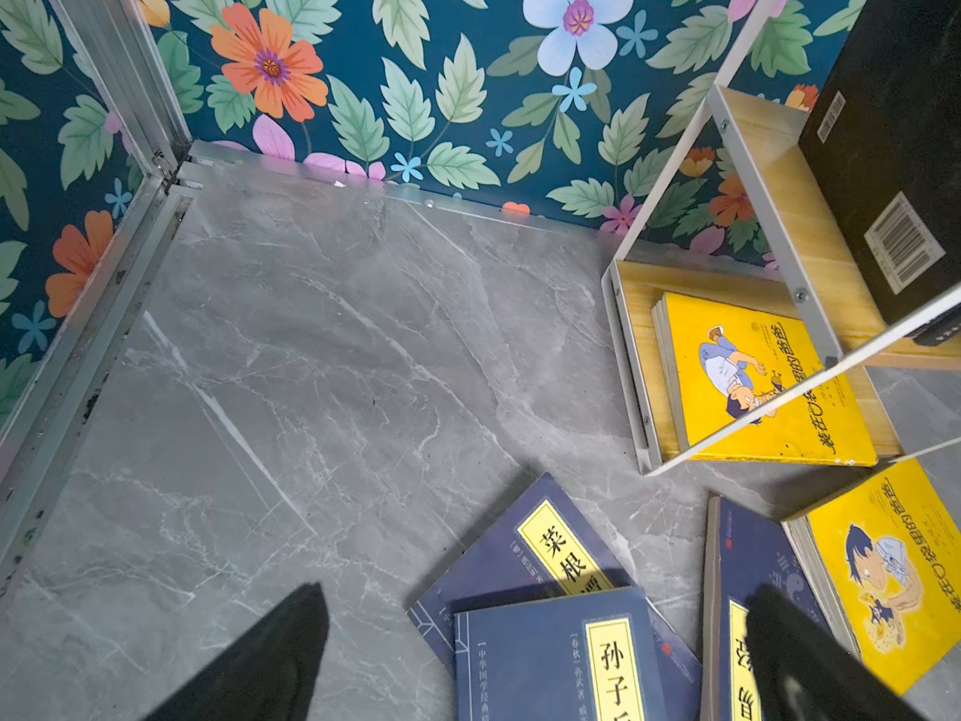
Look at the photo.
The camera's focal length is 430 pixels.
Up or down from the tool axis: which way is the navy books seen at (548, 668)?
Down.
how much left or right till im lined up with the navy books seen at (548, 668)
Right: 0.8 cm.
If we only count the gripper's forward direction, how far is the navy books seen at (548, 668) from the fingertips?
10.2 cm.
